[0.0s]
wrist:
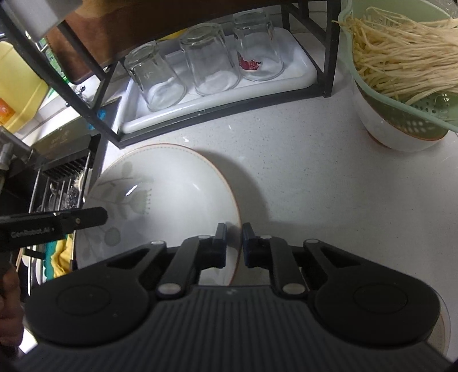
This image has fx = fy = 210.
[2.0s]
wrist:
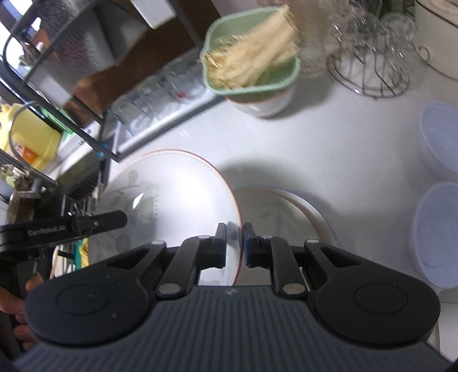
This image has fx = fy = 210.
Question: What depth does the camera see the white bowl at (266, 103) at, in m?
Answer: 0.268

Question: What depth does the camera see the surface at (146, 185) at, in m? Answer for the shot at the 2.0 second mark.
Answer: 0.200

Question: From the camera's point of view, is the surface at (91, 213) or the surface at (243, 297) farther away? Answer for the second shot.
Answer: surface at (91, 213)

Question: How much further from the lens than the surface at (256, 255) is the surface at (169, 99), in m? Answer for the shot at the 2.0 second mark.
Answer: 0.314

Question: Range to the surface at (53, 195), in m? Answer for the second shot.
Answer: 0.537

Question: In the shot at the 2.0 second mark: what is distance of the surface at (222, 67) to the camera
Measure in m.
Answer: 0.269

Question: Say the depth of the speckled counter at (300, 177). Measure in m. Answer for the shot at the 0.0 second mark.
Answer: 0.197

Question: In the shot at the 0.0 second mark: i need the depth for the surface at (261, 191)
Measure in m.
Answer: 0.200

